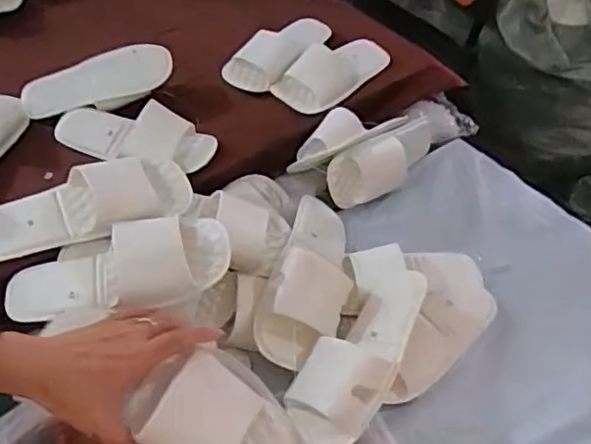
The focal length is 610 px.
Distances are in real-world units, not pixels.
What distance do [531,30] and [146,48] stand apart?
1125 millimetres

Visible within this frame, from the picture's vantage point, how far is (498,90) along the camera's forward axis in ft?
5.694

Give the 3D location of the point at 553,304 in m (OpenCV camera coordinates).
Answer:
(0.368, 0.117, 0.906)

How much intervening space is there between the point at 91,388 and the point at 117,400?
21mm

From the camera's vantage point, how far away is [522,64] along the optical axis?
1.650 m

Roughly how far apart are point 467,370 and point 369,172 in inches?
12.63

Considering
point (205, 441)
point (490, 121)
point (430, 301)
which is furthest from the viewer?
point (490, 121)

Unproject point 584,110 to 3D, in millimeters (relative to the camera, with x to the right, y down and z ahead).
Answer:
(780, -303, 1705)

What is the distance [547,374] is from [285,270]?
370mm

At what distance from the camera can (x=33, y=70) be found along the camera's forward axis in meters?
0.984

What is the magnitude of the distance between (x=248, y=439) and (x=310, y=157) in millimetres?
496

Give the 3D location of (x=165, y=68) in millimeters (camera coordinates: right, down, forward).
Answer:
(-198, -234, 919)

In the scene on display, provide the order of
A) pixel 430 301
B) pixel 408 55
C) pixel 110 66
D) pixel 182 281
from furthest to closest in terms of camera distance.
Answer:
pixel 408 55
pixel 110 66
pixel 430 301
pixel 182 281

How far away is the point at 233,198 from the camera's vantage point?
33.66 inches

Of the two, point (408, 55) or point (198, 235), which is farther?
point (408, 55)

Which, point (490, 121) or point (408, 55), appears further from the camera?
point (490, 121)

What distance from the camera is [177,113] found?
0.897 m

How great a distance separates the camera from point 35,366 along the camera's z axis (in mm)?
449

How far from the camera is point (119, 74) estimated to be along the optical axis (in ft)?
3.075

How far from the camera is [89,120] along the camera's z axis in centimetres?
90.9

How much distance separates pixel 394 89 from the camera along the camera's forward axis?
41.29 inches

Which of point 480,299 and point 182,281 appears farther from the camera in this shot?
point 480,299

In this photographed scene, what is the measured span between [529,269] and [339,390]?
40.2 centimetres
